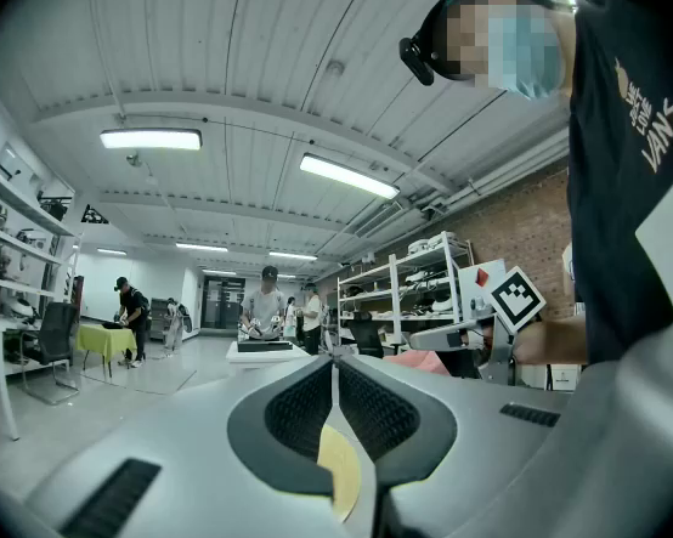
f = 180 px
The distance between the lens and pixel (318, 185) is 2.67 m.
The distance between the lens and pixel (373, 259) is 3.70 m.
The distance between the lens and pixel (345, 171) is 1.86 m.
